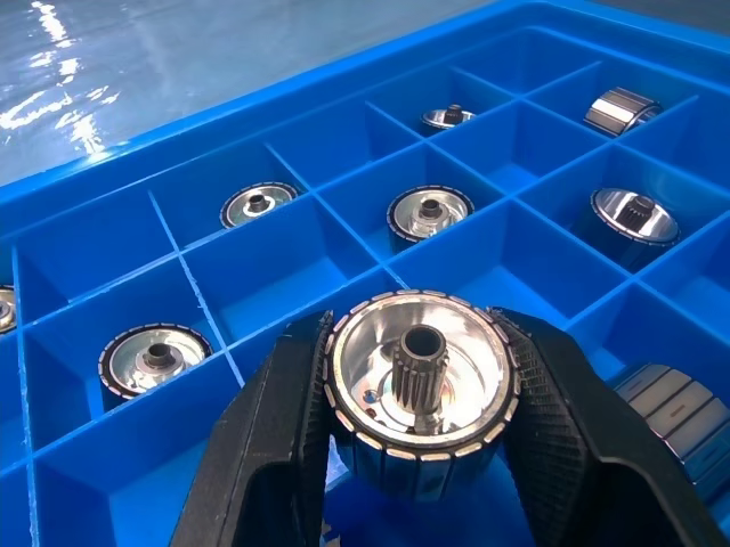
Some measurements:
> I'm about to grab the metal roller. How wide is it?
3 centimeters.
